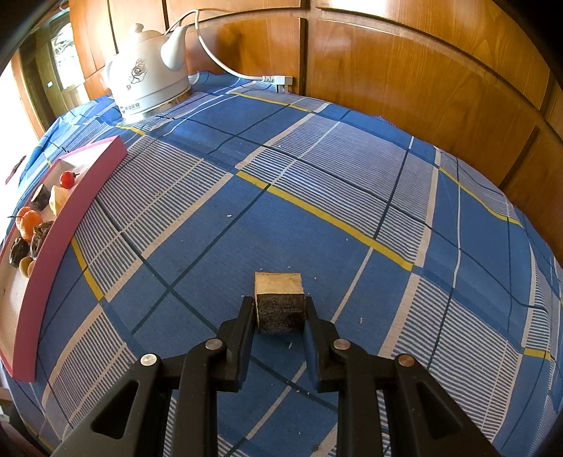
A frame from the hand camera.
Operator: Distance of the spot at 354,237 from the lens (mm)?
Robot: 151 millimeters
Operator: For my depth test, please say which of the spot at 340,214 and the spot at 438,364 is the farther object.
Robot: the spot at 340,214
Operator: Work out how far the spot at 125,215 is from the camera's viewpoint. Use mm.
Robot: 162 millimeters
Operator: how far is the spot at 354,237 from the spot at 369,256 in real life
Use mm.
Robot: 18 millimeters
Operator: Which one is deeper in the image, the spot at 250,323 or the spot at 203,228?
Robot: the spot at 203,228
